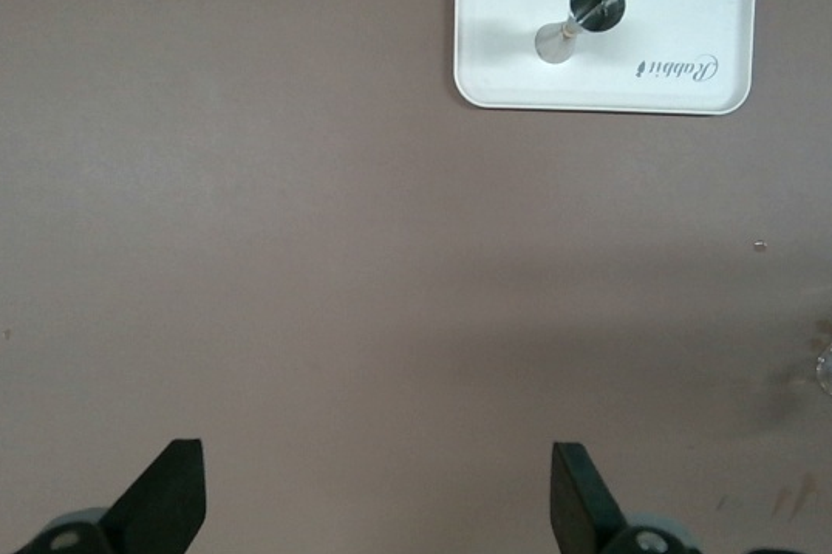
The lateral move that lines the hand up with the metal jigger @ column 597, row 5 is 15.9 centimeters right.
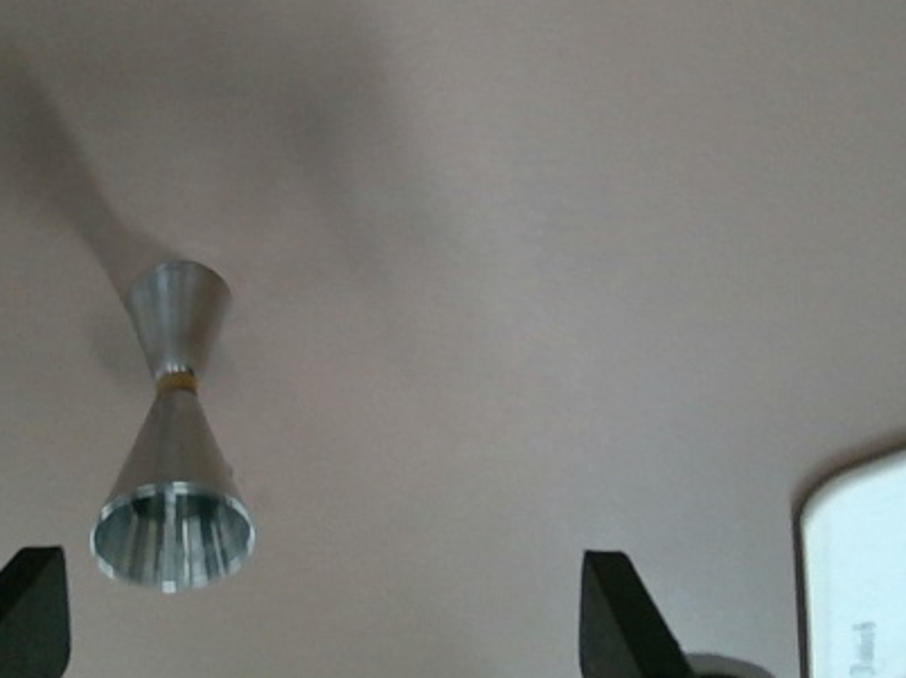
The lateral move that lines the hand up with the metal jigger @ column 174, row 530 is 5.3 centimeters left.
